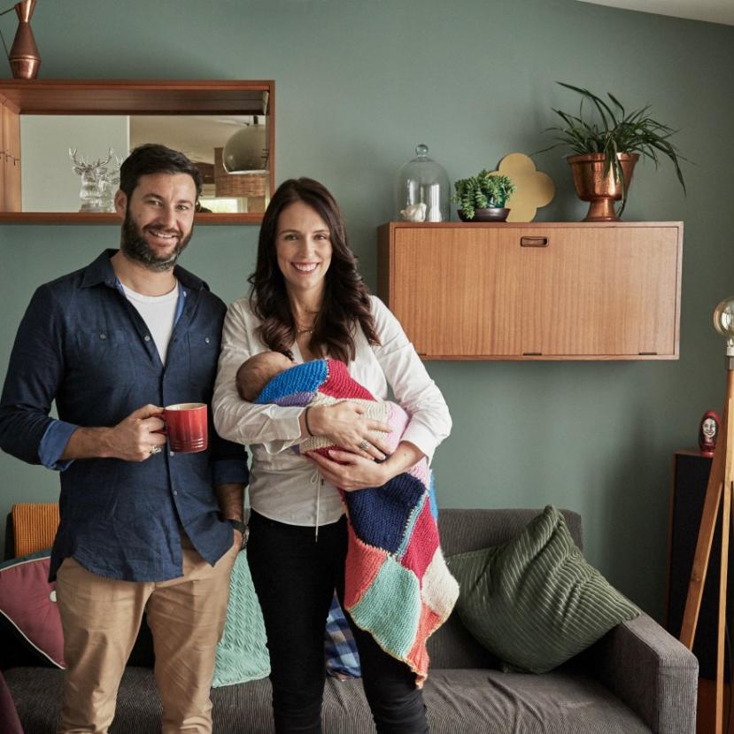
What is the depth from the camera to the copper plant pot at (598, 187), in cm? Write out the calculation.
Edges: (567, 159), (639, 159)
True span across the view ≈ 24.3 cm
Span in the image = 639 - 567 = 72 px
Focal length ≈ 900 px
Depth = focal length · true span / span in the image = 900 · 24.3 / 72 = 303.8 cm
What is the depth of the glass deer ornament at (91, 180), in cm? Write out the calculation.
Edges: (108, 149), (108, 212)
True span across the view ≈ 21.8 cm
Span in the image = 212 - 149 = 63 px
Depth = focal length · true span / span in the image = 900 · 21.8 / 63 = 311.4 cm
